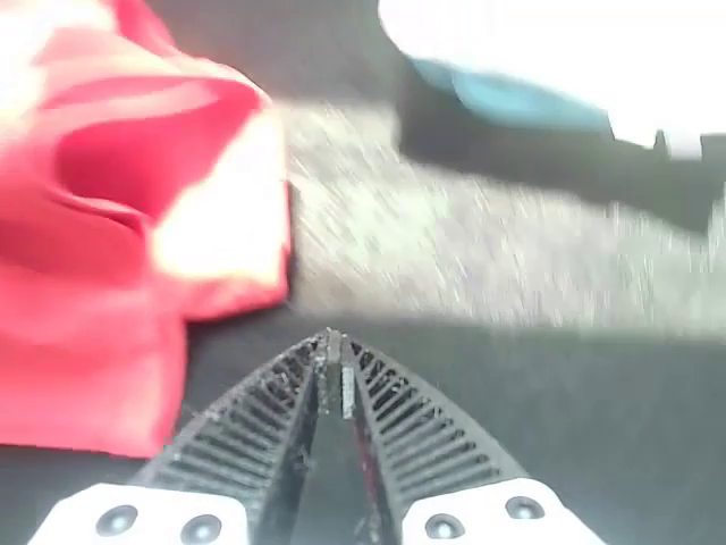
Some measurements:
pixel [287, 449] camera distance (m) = 0.092
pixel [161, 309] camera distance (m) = 0.204
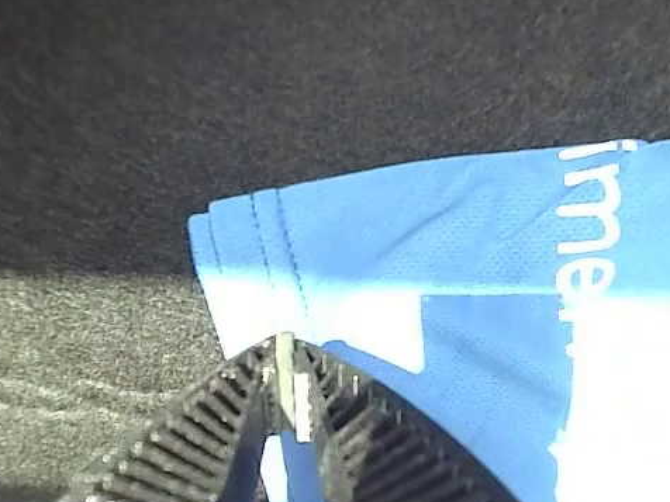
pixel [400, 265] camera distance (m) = 0.150
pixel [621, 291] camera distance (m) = 0.145
